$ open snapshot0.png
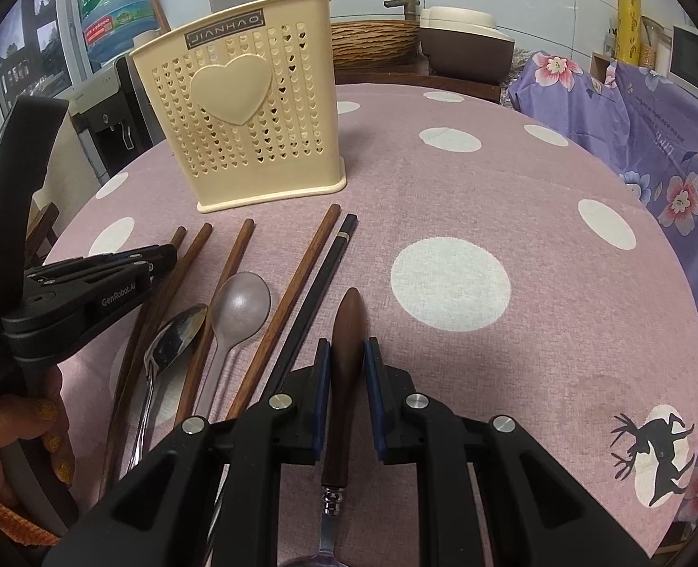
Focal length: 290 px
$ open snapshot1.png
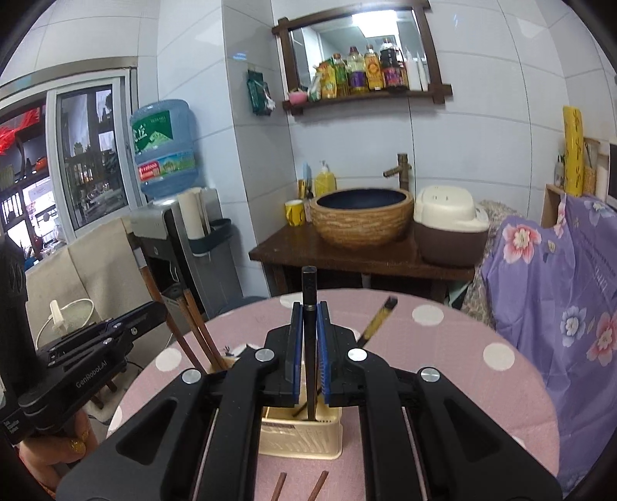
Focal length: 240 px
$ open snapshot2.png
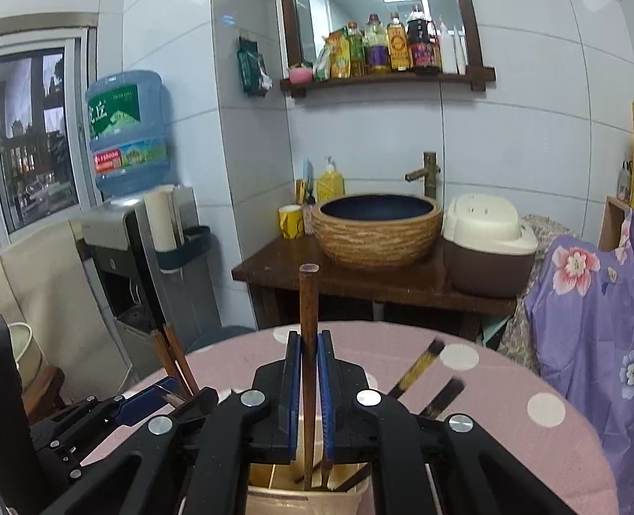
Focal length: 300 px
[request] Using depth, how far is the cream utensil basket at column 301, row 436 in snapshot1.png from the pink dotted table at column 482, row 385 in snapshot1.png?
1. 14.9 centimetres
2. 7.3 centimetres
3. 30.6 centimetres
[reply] 3.
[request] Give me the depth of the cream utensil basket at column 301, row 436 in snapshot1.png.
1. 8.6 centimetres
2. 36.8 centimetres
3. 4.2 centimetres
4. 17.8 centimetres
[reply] 4.
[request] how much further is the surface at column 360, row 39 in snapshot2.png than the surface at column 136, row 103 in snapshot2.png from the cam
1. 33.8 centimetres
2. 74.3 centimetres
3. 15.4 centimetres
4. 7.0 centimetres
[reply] 3.
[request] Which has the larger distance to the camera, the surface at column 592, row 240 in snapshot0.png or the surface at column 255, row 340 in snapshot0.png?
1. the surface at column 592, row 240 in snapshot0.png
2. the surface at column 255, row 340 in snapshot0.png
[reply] 1.
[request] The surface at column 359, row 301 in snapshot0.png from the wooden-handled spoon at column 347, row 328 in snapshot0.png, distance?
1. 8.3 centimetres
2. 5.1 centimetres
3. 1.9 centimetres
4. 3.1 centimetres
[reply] 3.
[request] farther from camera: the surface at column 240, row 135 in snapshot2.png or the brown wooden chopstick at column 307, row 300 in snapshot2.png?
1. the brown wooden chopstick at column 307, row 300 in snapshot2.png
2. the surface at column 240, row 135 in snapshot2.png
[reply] 2.
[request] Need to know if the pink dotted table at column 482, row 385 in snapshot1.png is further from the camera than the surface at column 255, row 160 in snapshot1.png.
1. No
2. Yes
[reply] 1.
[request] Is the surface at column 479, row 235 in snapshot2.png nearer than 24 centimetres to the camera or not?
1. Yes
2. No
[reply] 2.
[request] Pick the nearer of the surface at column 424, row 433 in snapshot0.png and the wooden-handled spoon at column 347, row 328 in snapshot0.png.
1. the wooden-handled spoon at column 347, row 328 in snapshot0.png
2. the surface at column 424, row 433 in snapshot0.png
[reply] 2.
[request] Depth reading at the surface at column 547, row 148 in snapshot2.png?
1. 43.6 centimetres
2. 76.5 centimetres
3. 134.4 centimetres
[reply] 2.
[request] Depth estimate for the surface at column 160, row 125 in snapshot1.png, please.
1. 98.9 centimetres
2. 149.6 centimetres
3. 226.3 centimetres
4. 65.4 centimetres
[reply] 4.
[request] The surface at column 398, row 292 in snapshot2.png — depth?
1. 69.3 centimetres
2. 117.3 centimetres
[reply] 1.
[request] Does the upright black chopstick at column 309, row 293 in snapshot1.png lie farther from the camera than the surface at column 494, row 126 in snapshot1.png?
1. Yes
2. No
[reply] 2.
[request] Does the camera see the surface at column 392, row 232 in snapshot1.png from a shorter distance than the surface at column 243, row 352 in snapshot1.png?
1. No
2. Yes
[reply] 1.
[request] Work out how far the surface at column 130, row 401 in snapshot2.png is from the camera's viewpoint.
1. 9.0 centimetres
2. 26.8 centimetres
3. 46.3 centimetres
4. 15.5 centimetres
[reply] 4.
